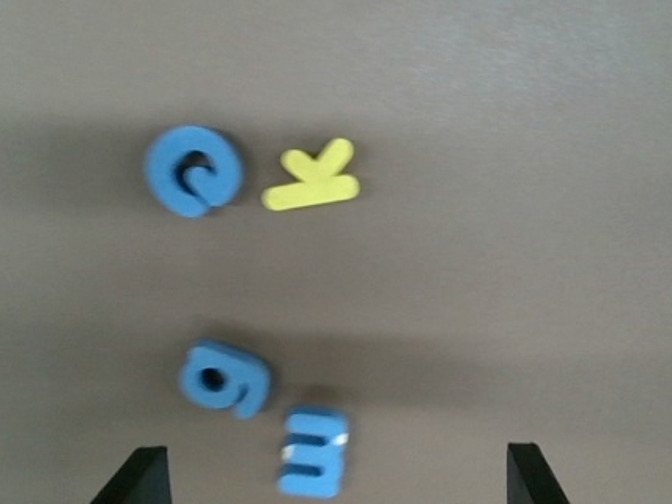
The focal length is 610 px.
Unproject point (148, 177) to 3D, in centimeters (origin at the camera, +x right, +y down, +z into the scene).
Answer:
(-6.6, -2.7, 22.2)

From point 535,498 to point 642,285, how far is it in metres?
0.14

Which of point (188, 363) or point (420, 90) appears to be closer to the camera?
point (420, 90)

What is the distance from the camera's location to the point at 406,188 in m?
0.23

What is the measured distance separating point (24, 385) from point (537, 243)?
208 millimetres

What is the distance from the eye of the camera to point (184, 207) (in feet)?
0.73

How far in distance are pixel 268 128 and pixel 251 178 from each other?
20 millimetres

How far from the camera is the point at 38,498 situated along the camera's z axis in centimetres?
26.1

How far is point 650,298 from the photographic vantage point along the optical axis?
0.23 meters

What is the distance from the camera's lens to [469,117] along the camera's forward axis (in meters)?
0.22

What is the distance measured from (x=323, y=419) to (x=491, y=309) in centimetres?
7.9

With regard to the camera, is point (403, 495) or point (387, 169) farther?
point (403, 495)

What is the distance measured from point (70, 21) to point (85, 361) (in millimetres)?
127

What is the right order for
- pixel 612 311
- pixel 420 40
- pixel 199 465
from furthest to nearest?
pixel 199 465, pixel 612 311, pixel 420 40

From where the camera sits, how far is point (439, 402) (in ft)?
0.80

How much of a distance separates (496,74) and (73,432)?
216 millimetres

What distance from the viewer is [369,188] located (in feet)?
0.74

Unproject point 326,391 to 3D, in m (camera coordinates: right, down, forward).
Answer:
(-0.003, 0.056, 0.246)

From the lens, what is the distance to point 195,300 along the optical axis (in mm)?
239

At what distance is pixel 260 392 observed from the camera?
0.24m

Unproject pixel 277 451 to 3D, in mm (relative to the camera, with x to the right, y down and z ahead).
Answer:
(-23, 81, 253)

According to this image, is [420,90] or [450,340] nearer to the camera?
[420,90]

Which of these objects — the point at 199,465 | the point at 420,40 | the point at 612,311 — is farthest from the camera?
the point at 199,465
